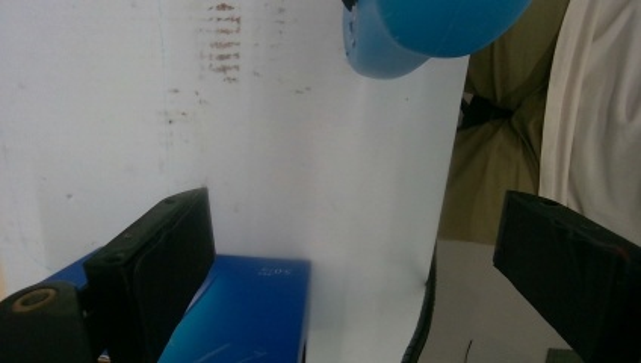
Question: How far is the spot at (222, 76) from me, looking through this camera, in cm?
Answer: 32.7 cm

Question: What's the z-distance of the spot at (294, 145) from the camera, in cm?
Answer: 34.2 cm

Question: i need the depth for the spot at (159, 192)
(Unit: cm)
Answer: 35.9 cm

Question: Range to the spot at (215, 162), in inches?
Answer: 13.7 in

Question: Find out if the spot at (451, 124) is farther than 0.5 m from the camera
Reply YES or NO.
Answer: NO

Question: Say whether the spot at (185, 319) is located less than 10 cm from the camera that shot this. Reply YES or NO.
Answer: NO

